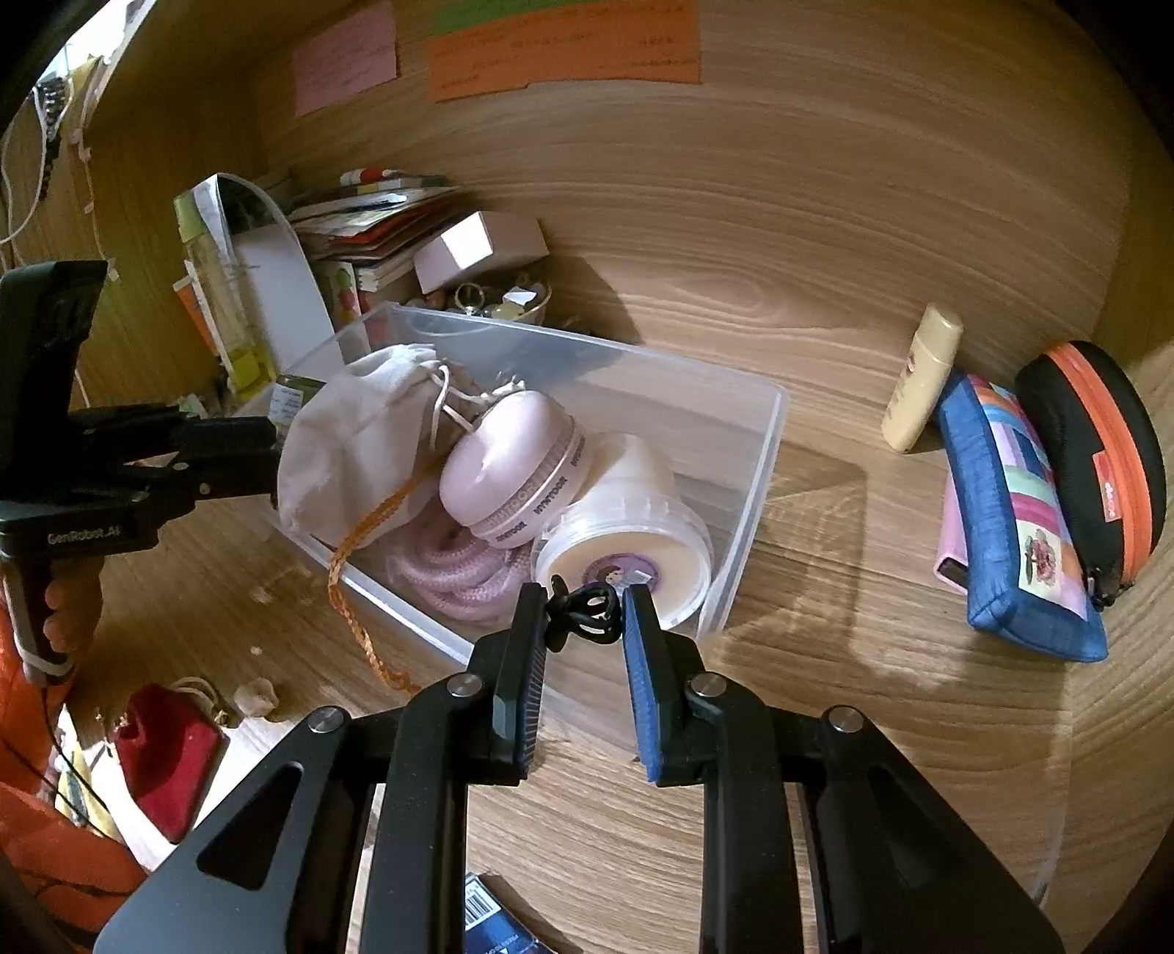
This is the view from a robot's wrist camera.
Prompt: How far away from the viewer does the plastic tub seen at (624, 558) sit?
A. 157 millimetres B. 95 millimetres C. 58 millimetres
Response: A

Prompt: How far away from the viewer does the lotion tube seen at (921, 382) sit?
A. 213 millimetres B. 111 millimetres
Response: A

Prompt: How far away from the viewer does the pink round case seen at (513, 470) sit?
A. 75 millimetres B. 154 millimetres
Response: B

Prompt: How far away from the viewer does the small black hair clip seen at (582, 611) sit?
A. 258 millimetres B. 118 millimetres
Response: B

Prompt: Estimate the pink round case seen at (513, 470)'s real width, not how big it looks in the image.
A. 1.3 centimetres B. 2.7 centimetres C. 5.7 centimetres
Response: C

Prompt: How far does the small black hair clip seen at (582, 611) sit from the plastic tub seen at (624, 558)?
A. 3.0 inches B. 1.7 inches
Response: B

